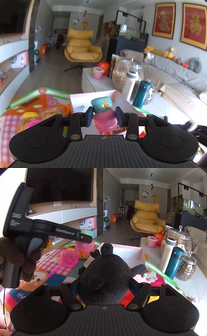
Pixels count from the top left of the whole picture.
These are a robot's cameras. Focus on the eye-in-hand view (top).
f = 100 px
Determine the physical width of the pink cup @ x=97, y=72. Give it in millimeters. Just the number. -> 110
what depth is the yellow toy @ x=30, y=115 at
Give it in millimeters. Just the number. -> 232
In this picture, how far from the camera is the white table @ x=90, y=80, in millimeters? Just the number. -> 899
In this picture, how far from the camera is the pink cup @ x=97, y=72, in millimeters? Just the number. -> 906
